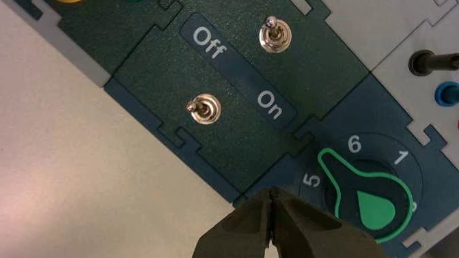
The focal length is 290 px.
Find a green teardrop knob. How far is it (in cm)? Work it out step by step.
Position in the image: (369, 202)
Edge pixels: (368, 228), (378, 197)
Apparent size = √((378 - 368)² + (228 - 197)²) = 33 px
Real size ≈ 1.8 cm
Depth = focal length · real size / apparent size = 290 · 1.8 / 33 = 15.8 cm
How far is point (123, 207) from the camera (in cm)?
27.4
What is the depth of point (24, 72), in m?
0.245
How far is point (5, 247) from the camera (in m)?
0.289
